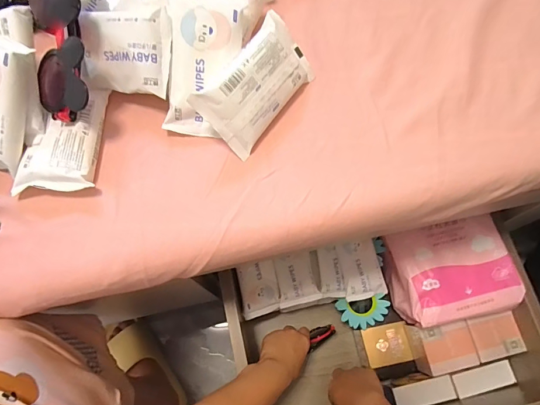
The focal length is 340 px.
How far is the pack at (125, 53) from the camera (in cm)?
30.1
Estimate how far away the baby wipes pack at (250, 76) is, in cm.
30.2
